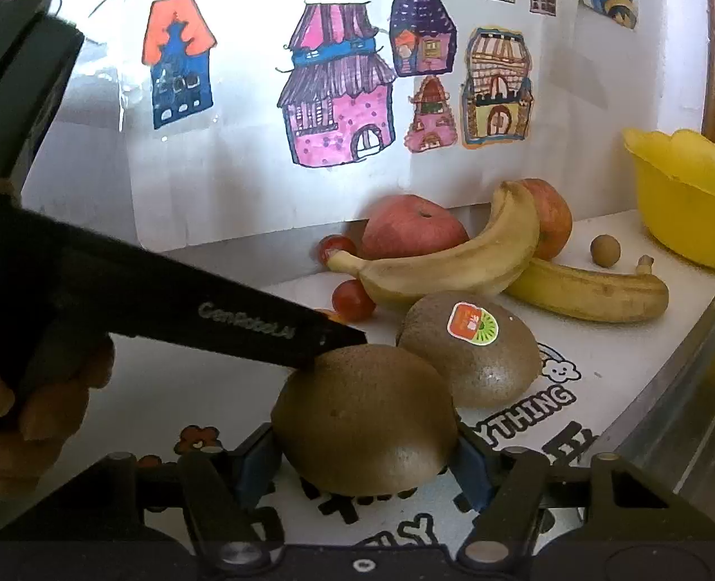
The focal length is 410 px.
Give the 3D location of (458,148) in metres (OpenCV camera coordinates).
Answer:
(0.078, -0.112, 0.309)

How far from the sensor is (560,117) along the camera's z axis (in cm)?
34.4

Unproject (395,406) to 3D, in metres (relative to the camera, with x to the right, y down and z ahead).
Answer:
(0.011, 0.033, 0.115)

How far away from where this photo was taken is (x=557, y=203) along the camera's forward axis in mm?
293

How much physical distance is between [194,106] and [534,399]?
24.5 cm

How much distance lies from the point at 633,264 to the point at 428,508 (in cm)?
30.1

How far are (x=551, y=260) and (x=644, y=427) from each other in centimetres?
19.2

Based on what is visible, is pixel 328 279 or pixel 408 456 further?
pixel 328 279

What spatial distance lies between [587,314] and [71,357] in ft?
0.865

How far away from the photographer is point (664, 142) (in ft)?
1.266

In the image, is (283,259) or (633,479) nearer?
(633,479)

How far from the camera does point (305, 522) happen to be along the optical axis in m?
0.136

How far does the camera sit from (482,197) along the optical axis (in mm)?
340

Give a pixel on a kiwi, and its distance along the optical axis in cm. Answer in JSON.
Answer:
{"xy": [364, 420], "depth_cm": 11.3}

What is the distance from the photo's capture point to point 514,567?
1.90 inches

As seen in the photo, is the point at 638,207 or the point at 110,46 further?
the point at 638,207

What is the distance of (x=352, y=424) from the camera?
11.3cm

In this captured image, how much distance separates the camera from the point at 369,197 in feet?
0.941
